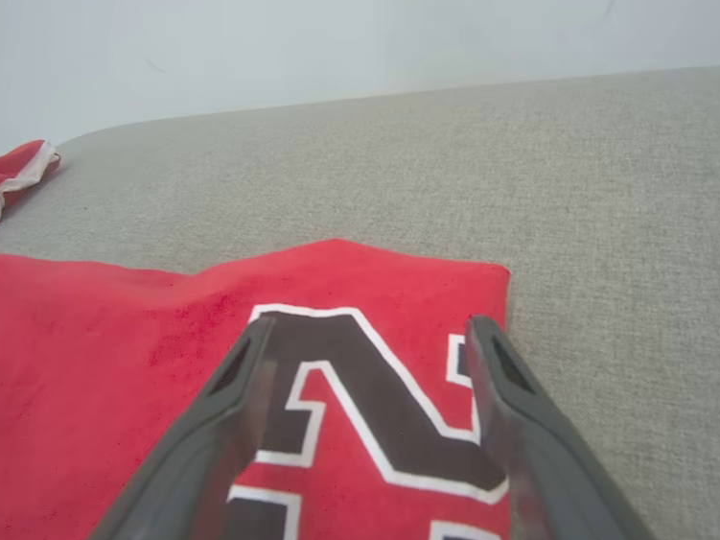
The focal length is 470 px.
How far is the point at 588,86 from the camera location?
28.3 cm

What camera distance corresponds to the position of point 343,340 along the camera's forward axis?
0.123 meters

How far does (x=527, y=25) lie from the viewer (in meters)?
0.436

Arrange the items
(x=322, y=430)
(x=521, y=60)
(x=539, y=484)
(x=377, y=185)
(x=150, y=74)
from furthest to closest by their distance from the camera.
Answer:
1. (x=150, y=74)
2. (x=521, y=60)
3. (x=377, y=185)
4. (x=322, y=430)
5. (x=539, y=484)

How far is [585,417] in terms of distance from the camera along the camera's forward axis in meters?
0.124

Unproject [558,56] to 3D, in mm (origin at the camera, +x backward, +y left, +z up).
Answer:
(-441, -190, 205)

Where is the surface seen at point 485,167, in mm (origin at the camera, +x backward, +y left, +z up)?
(-226, -61, 50)

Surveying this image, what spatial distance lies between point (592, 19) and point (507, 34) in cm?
7.6

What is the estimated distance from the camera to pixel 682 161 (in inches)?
7.52

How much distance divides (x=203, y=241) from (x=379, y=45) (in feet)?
1.186

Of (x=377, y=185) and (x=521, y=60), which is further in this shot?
(x=521, y=60)

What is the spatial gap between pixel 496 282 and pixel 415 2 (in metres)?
0.422

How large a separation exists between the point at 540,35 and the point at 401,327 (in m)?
0.424

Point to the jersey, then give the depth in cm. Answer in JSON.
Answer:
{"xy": [62, 397], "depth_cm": 14.0}

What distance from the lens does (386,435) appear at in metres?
0.105

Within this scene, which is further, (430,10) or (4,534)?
(430,10)

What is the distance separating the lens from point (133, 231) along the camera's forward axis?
0.274 meters

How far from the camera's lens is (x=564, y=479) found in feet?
0.214
